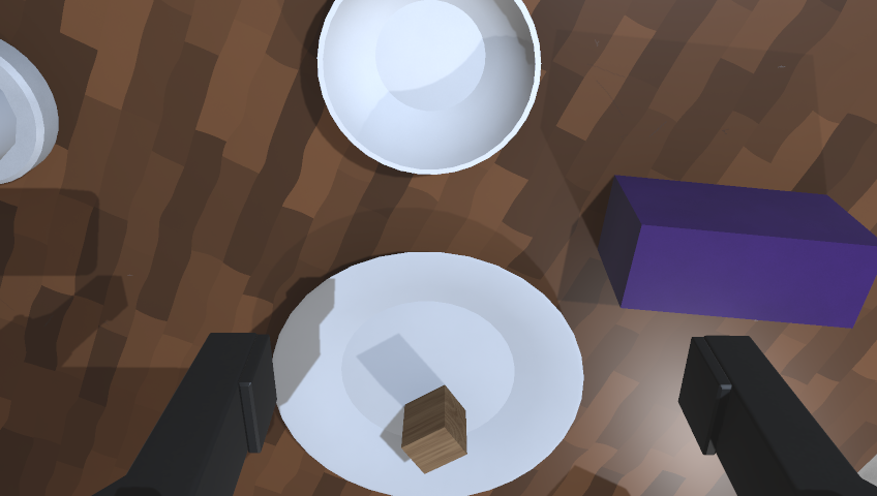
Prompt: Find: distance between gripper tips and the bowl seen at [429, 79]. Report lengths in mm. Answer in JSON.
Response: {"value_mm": 290}

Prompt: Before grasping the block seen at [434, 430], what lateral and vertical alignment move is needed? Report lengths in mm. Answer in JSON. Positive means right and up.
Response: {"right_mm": -10, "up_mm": -239}

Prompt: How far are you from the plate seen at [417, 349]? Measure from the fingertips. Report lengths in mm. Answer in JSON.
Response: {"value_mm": 357}

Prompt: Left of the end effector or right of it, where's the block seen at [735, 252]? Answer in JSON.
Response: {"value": "right"}

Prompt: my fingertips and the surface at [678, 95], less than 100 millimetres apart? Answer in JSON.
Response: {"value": false}

